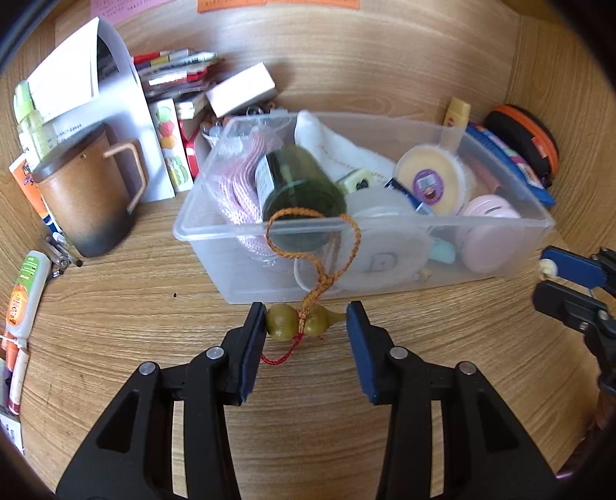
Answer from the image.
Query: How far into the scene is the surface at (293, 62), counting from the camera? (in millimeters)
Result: Maybe 241 mm.
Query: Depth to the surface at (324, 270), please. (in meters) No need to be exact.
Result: Estimated at 0.12 m.
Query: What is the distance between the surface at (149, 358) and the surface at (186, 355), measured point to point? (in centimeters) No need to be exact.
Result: Looks like 3 cm.
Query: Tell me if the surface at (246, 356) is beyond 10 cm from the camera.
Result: no
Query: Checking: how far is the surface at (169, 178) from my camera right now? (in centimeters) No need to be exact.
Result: Looks like 22 cm.
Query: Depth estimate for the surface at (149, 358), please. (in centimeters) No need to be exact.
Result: It's 12 cm away.
